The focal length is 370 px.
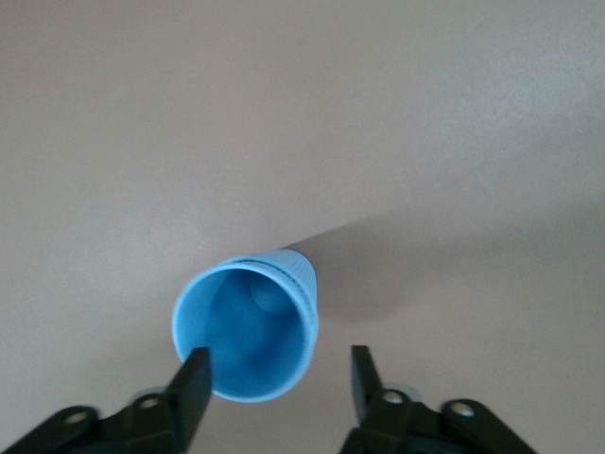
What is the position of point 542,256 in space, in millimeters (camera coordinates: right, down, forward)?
(187, 22, 285)

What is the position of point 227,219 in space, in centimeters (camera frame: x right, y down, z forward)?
(-7.0, -0.8, 33.1)

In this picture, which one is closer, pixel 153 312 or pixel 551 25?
pixel 551 25

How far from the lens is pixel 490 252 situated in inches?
11.52

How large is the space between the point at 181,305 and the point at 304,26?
244mm

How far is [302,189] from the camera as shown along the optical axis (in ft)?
1.035

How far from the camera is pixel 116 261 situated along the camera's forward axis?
35.7 cm

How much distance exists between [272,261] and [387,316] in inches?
5.88

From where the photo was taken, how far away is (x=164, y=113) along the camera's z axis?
331 millimetres

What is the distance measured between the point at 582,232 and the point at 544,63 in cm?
13.0

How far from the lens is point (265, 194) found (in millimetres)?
322

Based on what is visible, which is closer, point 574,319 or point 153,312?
point 574,319

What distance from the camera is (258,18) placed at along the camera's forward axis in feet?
1.004

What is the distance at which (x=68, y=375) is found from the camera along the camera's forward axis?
384mm

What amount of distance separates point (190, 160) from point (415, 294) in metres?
0.230

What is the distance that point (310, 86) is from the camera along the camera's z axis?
1.000 ft
